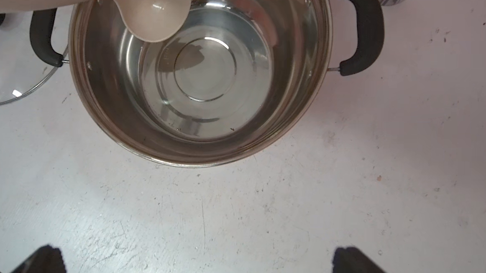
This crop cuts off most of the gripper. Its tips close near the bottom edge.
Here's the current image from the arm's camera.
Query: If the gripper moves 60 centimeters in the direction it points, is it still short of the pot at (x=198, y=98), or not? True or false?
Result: False.
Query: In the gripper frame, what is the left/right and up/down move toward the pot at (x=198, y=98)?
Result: It's 0.9 centimeters left and 8.1 centimeters down.
